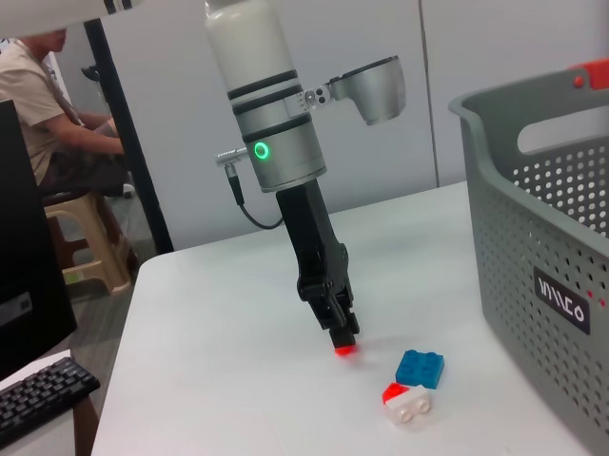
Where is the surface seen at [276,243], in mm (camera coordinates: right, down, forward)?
(-44, 16, 742)

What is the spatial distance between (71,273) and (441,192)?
2.001 metres

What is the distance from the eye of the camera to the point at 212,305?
2.062ft

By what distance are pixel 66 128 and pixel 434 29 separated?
5.671 ft

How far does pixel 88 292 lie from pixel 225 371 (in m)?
2.129

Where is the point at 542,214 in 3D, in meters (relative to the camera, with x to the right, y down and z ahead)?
(0.128, -0.010, 0.321)

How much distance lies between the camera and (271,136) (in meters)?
0.396

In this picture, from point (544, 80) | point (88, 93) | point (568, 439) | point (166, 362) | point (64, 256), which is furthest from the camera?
point (88, 93)

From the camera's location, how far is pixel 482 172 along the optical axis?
0.384 meters

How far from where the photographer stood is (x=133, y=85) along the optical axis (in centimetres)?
74.0

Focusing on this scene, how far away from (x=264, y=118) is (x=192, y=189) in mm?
431

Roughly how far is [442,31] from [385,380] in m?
0.474

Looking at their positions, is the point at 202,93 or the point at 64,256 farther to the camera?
the point at 64,256

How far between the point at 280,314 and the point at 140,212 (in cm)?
279.7

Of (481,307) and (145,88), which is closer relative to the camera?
(481,307)

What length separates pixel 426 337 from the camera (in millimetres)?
502

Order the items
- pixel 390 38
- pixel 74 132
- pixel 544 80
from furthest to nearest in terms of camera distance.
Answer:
1. pixel 74 132
2. pixel 390 38
3. pixel 544 80

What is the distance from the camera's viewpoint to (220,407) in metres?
0.474

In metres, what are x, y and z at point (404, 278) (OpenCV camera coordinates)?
(0.098, 0.049, 0.599)

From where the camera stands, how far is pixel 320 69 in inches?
29.27

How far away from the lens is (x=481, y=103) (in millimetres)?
459

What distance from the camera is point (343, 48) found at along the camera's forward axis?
735 mm

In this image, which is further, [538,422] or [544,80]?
[544,80]
